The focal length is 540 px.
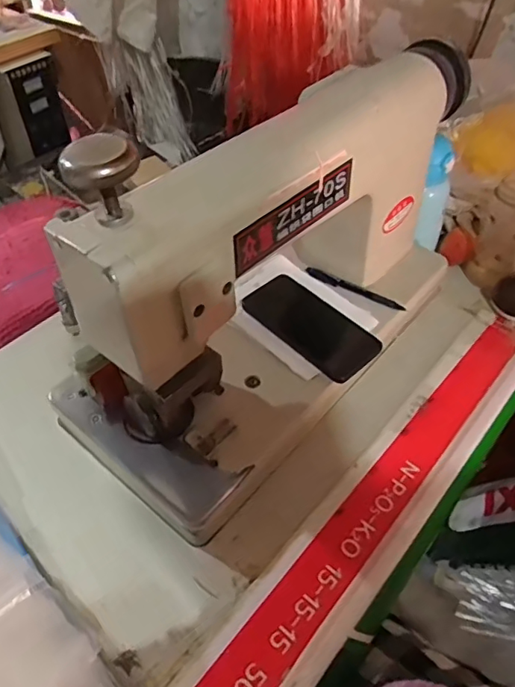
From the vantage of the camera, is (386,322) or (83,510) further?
(386,322)

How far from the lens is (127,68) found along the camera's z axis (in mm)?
1530

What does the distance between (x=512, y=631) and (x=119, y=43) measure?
67.14 inches

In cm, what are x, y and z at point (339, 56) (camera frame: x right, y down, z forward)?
(16.1, -56.7, 106.1)

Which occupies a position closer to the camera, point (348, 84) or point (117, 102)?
point (348, 84)

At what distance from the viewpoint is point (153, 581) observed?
1.656 ft

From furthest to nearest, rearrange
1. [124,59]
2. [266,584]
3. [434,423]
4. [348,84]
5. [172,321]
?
[124,59] → [434,423] → [348,84] → [266,584] → [172,321]

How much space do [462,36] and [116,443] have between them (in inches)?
37.22

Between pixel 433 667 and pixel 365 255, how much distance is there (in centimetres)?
44.8

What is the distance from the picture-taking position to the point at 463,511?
1181mm

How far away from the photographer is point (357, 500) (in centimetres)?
54.6

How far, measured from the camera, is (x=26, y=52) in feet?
4.860

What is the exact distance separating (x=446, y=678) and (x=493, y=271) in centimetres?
48.2

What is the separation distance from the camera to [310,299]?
0.665 metres

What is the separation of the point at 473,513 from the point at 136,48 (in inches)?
56.77

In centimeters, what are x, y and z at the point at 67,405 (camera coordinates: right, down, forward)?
(-20.2, 6.5, 57.1)

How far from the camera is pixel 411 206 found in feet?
2.201

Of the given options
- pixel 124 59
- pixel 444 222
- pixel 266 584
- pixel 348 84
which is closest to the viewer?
pixel 266 584

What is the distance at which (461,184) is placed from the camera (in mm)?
837

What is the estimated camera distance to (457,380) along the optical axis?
646mm

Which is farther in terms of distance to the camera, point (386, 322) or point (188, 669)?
point (386, 322)

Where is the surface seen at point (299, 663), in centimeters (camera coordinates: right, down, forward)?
(3.6, 27.1, 45.6)

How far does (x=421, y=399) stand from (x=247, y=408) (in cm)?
21.1
